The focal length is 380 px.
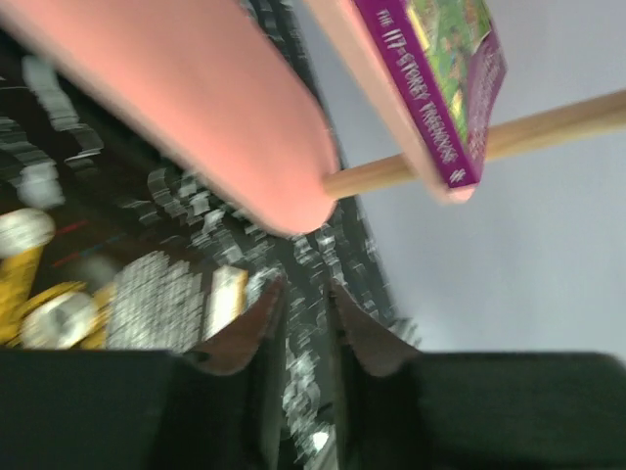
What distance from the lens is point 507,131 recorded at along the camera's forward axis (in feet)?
1.057

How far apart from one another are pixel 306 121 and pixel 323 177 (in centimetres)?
6.6

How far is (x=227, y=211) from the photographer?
358 mm

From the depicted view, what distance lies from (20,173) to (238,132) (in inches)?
6.62

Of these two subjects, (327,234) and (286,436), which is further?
(327,234)

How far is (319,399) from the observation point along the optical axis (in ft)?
1.419

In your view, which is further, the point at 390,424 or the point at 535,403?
the point at 390,424

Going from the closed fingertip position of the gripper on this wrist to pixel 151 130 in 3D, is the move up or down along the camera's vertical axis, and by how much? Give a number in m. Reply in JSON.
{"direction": "up", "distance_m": 0.098}

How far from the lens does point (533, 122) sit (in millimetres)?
311

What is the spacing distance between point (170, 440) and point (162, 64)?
0.307 m

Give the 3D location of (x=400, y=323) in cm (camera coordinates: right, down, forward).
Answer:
(14.3, 14.1, 63.2)

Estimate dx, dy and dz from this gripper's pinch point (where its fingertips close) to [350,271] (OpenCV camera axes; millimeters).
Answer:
(51, 26, 375)

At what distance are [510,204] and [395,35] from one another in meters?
0.382

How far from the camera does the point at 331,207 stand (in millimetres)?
448

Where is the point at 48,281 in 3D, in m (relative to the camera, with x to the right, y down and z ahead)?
(-0.158, 0.026, 0.225)

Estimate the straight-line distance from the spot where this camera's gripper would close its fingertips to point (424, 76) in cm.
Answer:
13.0

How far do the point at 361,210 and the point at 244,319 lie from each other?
0.487 metres

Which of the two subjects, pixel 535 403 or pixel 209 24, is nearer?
pixel 535 403

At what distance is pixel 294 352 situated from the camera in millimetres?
408

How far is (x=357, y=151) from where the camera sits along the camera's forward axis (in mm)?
563

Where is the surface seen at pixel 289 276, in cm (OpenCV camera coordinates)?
(-2.8, 4.1, 41.7)

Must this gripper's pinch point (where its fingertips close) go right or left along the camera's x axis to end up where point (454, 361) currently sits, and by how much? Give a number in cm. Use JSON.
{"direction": "right", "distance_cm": 1.6}

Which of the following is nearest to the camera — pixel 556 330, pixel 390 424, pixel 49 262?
pixel 390 424

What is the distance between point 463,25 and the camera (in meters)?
0.242

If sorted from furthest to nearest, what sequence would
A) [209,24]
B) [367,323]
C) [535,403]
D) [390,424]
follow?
[209,24]
[367,323]
[390,424]
[535,403]

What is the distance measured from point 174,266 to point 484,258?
0.432m

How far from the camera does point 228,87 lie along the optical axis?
0.339 meters
